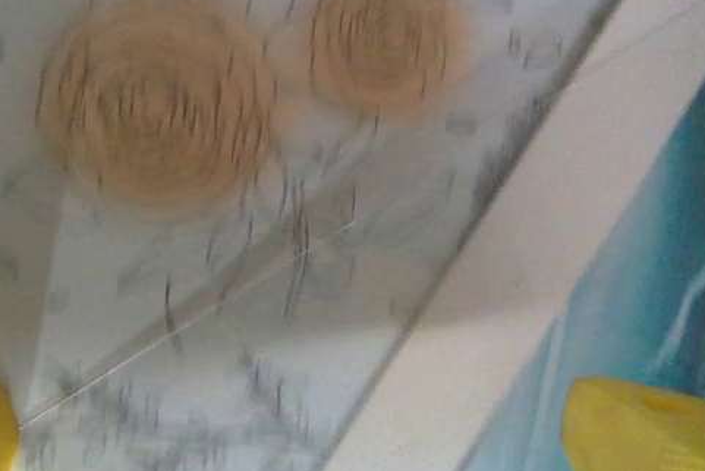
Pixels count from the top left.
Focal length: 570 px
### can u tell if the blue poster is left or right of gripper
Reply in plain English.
Right, no doubt.

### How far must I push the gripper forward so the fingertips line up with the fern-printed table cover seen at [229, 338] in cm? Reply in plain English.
Close to 1.1 cm.

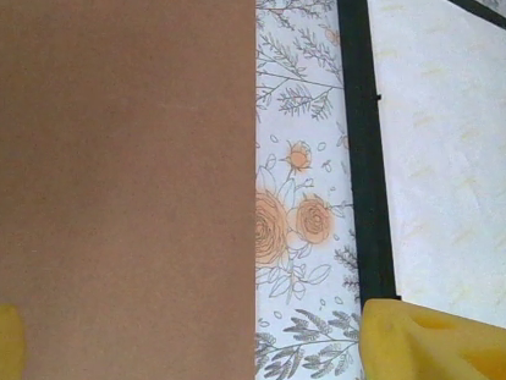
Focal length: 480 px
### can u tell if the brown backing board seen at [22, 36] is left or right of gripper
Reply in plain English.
Left, no doubt.

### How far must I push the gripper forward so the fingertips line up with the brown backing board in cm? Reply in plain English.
Close to 14.5 cm.

